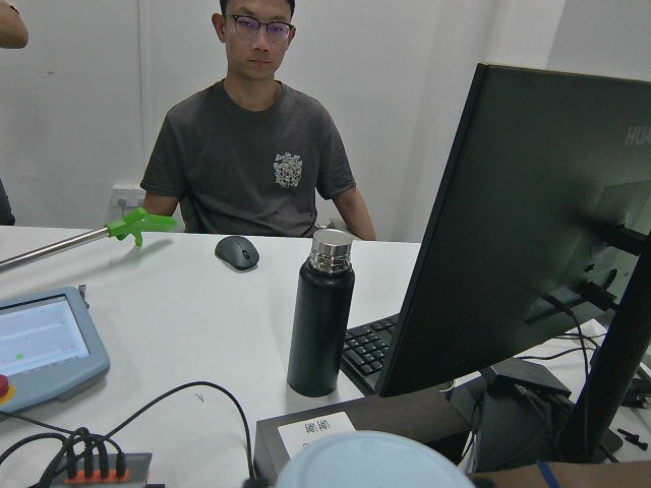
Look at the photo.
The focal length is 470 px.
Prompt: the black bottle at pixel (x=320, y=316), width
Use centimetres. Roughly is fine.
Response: Just about 7 centimetres.

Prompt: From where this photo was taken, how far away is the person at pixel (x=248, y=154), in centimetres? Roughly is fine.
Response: The person at pixel (x=248, y=154) sits about 123 centimetres away.

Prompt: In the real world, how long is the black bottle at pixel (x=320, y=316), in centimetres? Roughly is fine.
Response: My estimate is 23 centimetres.

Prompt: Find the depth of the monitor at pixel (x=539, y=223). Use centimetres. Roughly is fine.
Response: It's roughly 43 centimetres from the lens.

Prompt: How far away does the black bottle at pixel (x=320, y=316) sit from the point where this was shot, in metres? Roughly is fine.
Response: 0.58 metres from the camera.

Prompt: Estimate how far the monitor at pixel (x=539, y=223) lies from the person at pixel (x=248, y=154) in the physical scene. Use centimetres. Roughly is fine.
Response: Close to 92 centimetres.

